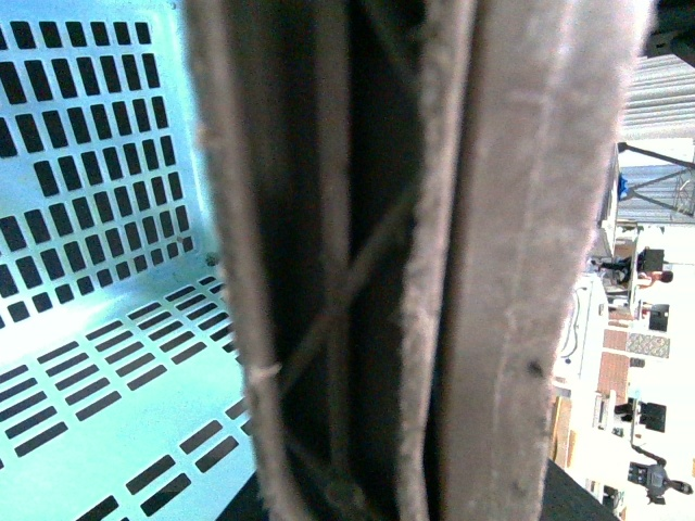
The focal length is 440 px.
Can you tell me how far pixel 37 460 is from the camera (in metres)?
0.216

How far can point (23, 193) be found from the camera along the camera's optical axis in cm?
24.7

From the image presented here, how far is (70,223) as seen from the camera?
27.2 cm

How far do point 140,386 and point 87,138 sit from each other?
0.155 meters

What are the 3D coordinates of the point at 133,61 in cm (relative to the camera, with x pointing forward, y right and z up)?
(26.6, -13.3, 12.7)

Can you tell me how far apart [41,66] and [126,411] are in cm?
19.5

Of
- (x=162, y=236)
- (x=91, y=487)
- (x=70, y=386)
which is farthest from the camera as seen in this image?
(x=162, y=236)

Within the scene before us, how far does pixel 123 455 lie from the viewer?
8.68 inches

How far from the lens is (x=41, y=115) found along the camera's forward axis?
241 millimetres

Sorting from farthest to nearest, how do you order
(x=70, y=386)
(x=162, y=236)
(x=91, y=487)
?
(x=162, y=236) → (x=70, y=386) → (x=91, y=487)

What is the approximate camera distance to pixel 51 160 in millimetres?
252

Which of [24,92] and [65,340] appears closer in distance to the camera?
[24,92]

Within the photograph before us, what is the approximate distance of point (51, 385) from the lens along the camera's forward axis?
257 millimetres

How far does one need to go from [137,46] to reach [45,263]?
0.147 metres

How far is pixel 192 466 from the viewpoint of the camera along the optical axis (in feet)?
0.710

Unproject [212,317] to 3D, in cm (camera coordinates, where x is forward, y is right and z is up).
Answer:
(31.2, -9.7, -3.7)

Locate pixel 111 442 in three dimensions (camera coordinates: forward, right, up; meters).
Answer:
(0.226, -0.124, -0.093)

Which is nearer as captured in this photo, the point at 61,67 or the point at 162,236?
the point at 61,67

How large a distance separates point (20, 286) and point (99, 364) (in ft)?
0.219

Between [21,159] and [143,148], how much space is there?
0.231 ft

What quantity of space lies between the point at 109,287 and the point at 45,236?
5.6 cm

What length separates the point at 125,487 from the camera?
0.675ft
